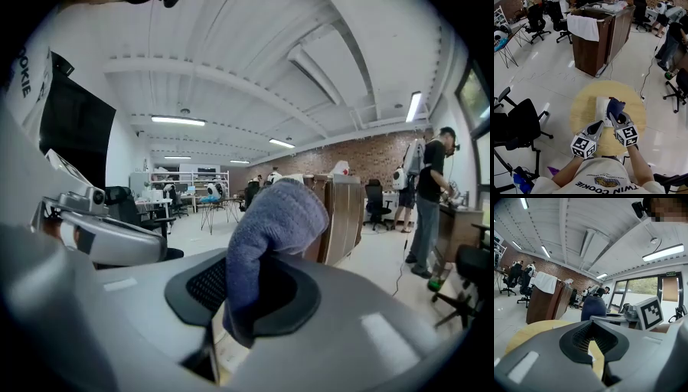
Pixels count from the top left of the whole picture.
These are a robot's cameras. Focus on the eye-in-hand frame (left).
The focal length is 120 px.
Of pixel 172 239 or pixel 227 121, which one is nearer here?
pixel 172 239

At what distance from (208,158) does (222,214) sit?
9.011ft

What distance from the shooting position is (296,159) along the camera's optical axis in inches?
178.51

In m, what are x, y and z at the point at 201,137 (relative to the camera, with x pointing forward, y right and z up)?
(3.806, -1.614, 1.930)

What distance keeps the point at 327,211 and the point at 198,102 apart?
296.3cm

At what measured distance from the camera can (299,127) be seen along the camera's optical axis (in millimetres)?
3176

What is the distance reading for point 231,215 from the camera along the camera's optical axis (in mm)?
3853

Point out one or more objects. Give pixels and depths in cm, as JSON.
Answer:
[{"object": "cloth", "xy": [274, 222], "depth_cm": 7.6}]

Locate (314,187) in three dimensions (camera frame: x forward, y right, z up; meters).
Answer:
(0.723, 0.464, 0.024)

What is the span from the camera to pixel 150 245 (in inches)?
2.71

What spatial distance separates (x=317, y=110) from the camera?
89.95 inches

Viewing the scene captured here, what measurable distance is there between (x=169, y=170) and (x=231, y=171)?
10.103ft

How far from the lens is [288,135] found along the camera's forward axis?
3793mm

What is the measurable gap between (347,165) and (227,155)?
15.919 feet

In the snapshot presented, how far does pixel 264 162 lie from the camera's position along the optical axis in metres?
5.926

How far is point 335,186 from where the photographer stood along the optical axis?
802 mm

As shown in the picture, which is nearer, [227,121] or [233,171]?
[227,121]

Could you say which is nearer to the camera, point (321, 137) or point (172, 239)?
point (172, 239)
